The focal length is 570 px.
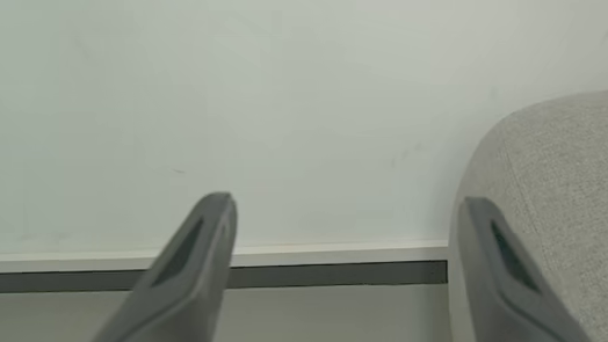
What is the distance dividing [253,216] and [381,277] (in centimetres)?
19.8

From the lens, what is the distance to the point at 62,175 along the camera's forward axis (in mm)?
766

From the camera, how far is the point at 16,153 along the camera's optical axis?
758 millimetres

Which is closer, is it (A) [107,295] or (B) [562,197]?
(B) [562,197]

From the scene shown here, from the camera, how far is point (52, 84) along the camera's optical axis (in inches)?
27.50

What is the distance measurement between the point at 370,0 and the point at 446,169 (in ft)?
0.750

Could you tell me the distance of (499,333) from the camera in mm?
80

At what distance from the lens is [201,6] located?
623 mm

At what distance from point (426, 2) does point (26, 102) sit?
498 millimetres

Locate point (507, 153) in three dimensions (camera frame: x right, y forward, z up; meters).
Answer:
(0.163, 0.438, 0.014)

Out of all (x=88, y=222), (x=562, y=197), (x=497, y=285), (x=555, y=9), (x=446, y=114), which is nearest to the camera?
(x=497, y=285)

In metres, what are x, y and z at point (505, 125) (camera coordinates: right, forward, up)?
(0.178, 0.484, 0.041)

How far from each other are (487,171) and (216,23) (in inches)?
13.70

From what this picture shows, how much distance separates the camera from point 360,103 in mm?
657

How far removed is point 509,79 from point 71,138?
543 millimetres

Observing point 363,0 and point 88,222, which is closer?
point 363,0

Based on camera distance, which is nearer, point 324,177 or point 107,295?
point 324,177

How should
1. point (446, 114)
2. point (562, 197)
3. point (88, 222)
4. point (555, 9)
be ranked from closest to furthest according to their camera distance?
1. point (562, 197)
2. point (555, 9)
3. point (446, 114)
4. point (88, 222)

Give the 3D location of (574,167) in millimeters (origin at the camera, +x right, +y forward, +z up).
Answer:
(187, 372, 3)

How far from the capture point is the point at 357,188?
2.358 feet

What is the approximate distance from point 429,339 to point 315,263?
0.184 m

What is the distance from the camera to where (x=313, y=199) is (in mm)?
737

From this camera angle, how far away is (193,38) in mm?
645
